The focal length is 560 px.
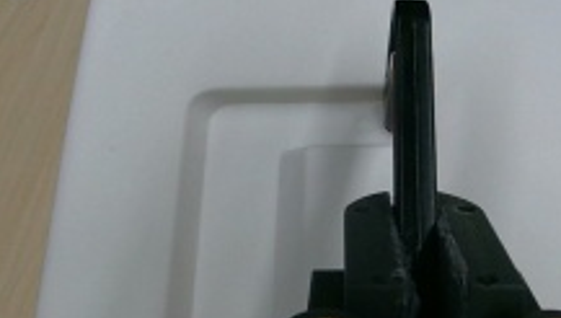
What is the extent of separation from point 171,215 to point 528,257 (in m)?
0.079

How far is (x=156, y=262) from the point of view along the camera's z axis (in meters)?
0.124

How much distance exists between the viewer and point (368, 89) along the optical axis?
0.448ft

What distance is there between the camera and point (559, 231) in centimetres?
11.3

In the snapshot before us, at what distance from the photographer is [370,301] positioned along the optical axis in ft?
0.239

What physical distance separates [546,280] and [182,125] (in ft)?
0.296

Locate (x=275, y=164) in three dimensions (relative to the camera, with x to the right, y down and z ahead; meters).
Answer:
(-0.001, 0.001, 0.135)

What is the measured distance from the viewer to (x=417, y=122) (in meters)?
0.093

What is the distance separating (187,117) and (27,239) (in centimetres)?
27.5

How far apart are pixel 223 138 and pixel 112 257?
0.038 m

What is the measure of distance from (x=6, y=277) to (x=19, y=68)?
0.499ft

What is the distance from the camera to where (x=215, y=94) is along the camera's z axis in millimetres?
143

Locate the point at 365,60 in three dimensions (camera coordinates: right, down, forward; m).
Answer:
(0.022, -0.024, 0.139)

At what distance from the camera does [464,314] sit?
7.1 centimetres

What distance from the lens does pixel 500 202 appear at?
0.390ft

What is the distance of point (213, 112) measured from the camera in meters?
0.145

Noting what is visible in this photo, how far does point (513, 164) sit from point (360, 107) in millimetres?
38

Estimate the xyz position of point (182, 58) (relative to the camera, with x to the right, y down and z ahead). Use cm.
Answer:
(-2.4, -2.5, 14.7)
